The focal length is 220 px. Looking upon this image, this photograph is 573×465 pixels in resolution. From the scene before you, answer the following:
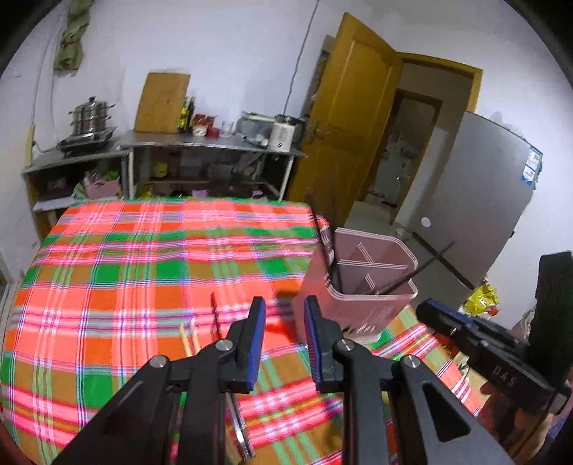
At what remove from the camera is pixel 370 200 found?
3.42 metres

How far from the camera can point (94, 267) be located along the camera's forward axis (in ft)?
0.87

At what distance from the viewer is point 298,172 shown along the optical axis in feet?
5.13

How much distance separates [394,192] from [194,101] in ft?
11.88

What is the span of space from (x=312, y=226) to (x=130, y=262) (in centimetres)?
43.5

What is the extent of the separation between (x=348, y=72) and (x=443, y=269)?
145.4 cm

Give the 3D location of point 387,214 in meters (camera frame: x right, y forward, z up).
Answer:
(1.694, 3.268, 0.511)

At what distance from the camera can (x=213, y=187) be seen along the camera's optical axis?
1433mm

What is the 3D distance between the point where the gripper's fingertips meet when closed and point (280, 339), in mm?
183

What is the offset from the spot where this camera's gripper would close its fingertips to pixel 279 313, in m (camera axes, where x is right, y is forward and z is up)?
(-0.004, 0.195, -0.069)

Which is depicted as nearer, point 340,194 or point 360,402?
point 360,402

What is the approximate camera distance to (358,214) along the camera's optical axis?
2824mm

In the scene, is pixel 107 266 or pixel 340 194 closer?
pixel 107 266

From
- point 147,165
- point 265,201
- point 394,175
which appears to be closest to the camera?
point 265,201

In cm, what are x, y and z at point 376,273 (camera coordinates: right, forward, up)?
(12.9, 28.4, -3.8)

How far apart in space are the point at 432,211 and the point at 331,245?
1.03 m

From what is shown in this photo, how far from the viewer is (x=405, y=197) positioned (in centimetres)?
267.6

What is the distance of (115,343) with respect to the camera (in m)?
0.20

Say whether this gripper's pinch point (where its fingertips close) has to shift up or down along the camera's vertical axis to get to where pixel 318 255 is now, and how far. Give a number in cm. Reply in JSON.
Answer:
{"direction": "up", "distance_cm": 2.2}

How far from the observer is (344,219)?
2.24 metres

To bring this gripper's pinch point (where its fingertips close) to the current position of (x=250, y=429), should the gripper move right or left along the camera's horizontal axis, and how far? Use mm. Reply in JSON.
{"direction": "left", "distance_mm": 34}

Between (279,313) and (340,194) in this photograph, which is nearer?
(279,313)

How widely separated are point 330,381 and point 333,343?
0.061 ft

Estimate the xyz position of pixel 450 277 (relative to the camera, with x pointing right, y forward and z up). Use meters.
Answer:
(0.847, 0.874, -0.159)

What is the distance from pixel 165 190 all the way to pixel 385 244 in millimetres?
1537

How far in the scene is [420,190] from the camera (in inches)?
95.76

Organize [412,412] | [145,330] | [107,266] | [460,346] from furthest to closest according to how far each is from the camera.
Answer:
[107,266], [145,330], [460,346], [412,412]
